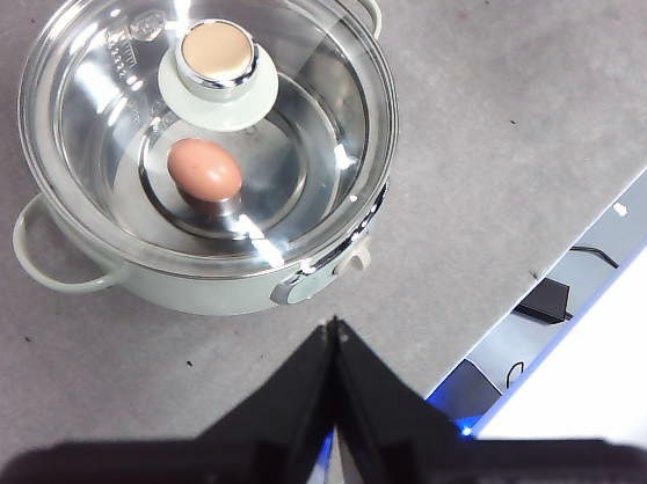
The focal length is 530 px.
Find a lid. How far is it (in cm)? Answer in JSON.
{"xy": [303, 93], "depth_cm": 46.2}
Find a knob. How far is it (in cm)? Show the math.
Location: (218, 57)
Edge pixels: (180, 118), (257, 41)
Size in the image = √((257 − 180)² + (118 − 41)²) = 109 px
Physical size ≈ 6.3 cm
Depth = focal length × physical size ÷ size in the image = 530 × 6.3 ÷ 109 = 30.6 cm
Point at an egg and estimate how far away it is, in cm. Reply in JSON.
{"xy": [203, 169], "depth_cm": 39.4}
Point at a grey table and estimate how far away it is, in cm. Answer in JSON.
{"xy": [510, 127], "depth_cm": 55.0}
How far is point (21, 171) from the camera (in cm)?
45.7
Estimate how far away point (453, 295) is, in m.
0.483
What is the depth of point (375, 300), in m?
0.471
